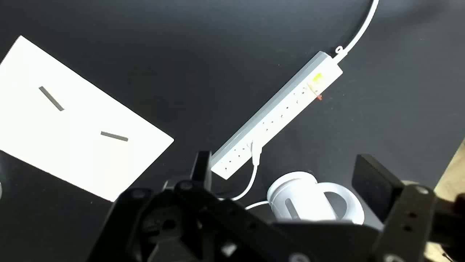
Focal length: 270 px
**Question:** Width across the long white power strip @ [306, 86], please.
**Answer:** approx. 6.3cm

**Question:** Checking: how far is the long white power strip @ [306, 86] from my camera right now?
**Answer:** approx. 51.8cm

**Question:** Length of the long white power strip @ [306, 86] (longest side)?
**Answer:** approx. 33.8cm

